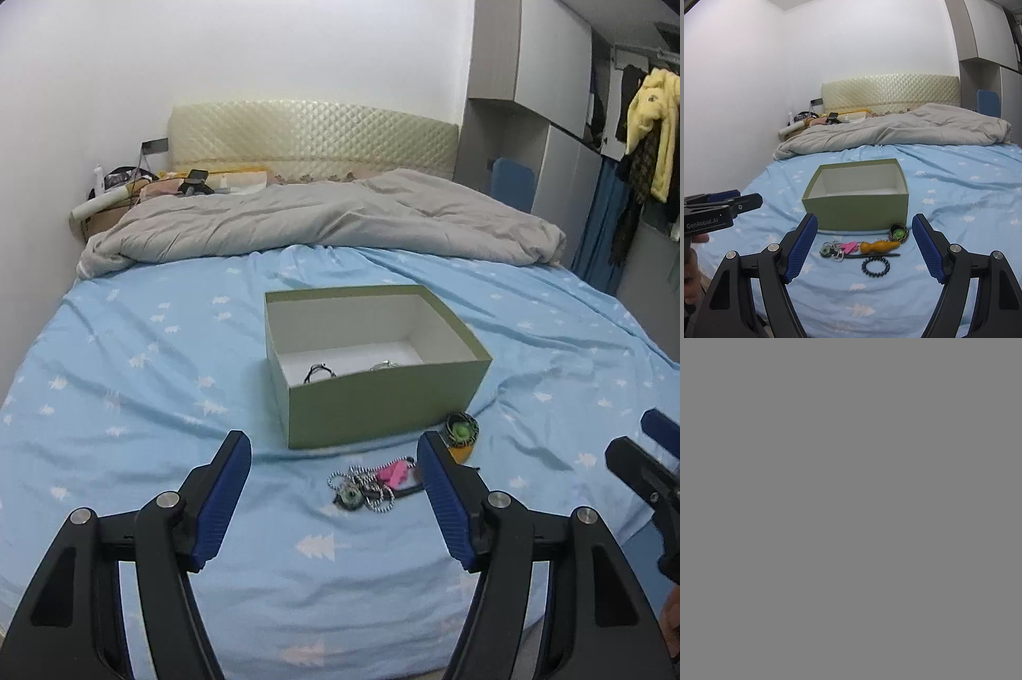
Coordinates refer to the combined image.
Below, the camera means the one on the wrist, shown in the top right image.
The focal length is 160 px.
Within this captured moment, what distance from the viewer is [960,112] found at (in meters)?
0.992

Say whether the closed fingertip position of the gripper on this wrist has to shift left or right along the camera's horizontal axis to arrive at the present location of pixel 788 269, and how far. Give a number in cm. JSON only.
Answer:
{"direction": "left", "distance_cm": 4.2}

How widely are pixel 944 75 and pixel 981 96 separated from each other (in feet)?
1.846

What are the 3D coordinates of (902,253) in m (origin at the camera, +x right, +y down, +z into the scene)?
(0.103, 0.180, 0.293)

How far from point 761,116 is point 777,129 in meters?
0.313

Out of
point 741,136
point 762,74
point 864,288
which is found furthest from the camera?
point 762,74

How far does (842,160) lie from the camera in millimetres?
786

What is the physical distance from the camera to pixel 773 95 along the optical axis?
4.924 feet

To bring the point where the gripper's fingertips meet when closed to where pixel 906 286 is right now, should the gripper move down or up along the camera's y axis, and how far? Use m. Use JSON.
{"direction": "down", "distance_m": 0.172}

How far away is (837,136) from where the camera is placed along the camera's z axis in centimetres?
92.7

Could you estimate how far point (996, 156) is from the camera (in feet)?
1.882

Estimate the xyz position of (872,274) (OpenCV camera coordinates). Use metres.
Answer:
(0.034, 0.200, 0.256)

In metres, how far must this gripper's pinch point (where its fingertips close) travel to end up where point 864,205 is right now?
0.217

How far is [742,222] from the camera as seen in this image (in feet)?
1.454

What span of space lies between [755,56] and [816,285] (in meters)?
1.830

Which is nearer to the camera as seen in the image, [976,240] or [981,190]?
[976,240]

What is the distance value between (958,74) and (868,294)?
91.93 inches

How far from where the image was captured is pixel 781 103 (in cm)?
169.4

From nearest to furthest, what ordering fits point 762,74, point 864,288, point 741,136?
point 864,288, point 741,136, point 762,74

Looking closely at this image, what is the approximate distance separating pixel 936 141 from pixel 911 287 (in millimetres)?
762

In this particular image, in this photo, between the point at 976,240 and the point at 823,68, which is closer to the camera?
the point at 976,240

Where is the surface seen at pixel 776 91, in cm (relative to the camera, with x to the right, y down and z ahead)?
(-90.1, -90.5, 154.4)

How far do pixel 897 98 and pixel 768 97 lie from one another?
4.836 feet

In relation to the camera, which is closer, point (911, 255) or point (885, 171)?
point (911, 255)

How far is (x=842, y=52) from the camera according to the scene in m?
1.641

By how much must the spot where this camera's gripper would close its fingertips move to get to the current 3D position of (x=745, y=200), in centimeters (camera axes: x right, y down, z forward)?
(-13.0, -0.6, 2.1)

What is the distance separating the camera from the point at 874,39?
1.511m
